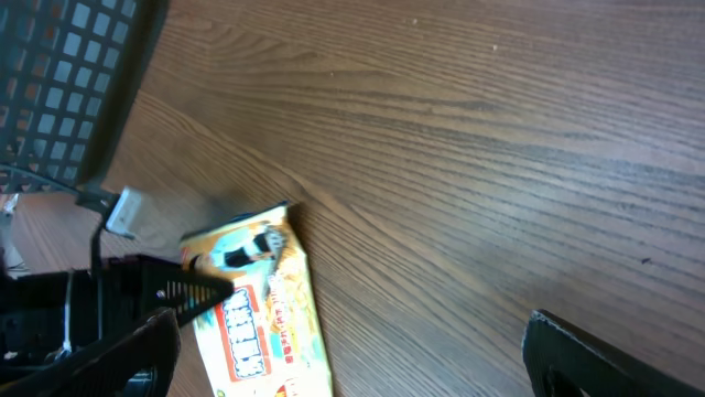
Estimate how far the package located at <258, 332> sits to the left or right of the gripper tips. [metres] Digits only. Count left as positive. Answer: +0.088
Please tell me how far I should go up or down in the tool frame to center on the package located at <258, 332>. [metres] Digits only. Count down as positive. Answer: +0.186
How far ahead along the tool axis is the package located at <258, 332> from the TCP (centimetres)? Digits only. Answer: 18.2
